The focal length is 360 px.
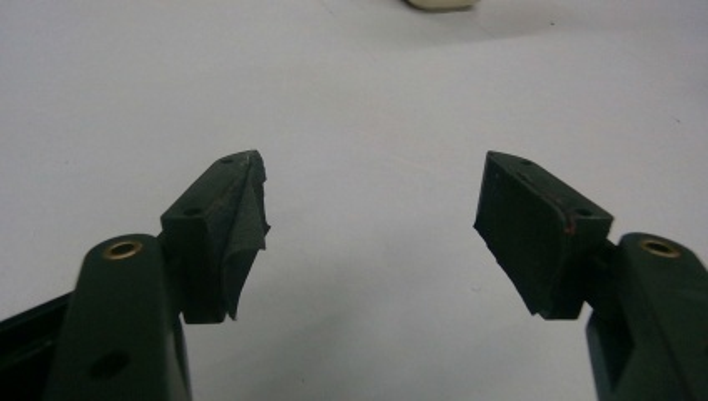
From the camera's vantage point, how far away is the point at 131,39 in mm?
221

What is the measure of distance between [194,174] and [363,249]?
0.084 metres

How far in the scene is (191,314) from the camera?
0.262ft

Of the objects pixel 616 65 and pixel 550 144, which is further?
pixel 616 65

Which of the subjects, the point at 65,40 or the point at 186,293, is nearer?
the point at 186,293

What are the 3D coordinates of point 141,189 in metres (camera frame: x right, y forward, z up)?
(-0.092, 0.155, 0.005)

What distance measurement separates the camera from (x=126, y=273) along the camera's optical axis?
6.5 centimetres

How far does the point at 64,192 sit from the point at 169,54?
110 mm

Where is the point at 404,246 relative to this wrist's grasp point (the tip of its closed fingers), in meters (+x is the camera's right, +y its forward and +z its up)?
(0.017, 0.051, -0.025)

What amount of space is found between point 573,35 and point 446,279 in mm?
301

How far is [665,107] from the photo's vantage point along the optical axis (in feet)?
0.890

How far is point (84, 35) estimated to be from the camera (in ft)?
0.709

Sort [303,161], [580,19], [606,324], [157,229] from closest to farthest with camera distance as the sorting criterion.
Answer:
[606,324]
[157,229]
[303,161]
[580,19]

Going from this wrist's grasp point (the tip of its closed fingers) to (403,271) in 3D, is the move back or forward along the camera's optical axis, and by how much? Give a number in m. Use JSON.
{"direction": "forward", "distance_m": 0.043}

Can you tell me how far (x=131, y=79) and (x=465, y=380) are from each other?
0.721 feet

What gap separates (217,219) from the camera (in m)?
0.078

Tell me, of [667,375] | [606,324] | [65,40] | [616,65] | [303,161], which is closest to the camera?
[667,375]

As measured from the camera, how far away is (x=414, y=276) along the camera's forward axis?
0.493 ft

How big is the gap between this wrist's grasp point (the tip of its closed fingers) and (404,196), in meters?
0.072

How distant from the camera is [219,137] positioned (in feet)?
0.594

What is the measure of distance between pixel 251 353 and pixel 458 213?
0.110 metres

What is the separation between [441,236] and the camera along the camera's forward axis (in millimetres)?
165

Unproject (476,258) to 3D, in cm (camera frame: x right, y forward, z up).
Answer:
(5.4, 16.1, -2.5)

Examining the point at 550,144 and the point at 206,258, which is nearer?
the point at 206,258

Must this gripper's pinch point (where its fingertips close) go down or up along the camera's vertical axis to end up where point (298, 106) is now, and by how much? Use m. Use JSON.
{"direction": "up", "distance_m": 0.049}

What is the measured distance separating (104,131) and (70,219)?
5.2 cm

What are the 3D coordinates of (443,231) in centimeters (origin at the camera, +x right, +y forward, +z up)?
(4.1, 16.7, -1.4)
